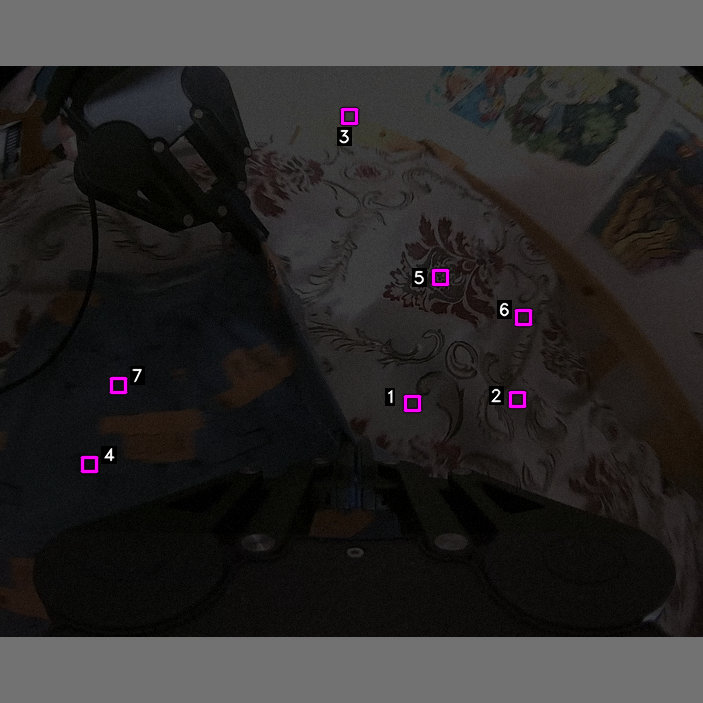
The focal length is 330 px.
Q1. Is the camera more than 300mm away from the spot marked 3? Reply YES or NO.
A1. YES.

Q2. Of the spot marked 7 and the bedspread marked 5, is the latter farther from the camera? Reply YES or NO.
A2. YES.

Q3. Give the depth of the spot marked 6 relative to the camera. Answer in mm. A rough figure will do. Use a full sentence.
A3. The estimated depth of the spot marked 6 from the camera is 406mm.

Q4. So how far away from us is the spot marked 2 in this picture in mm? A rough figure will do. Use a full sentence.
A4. Seen from the camera, the spot marked 2 lies at a depth of 342mm.

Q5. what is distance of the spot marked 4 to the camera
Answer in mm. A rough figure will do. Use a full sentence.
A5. The image puts the spot marked 4 at a depth of 157mm.

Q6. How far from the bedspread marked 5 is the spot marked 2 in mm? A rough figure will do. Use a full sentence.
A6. The segment joining the spot marked 2 and the bedspread marked 5 has a length of 178mm.

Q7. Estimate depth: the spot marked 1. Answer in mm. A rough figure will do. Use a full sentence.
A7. The z-distance from the camera to the spot marked 1 is 336mm.

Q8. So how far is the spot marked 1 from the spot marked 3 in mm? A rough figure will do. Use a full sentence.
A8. Measured in 3D, the distance from the spot marked 1 to the spot marked 3 is 518mm.

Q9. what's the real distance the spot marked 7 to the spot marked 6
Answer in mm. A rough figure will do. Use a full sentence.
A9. The estimated distance from the spot marked 6 to the spot marked 7 is 462mm.

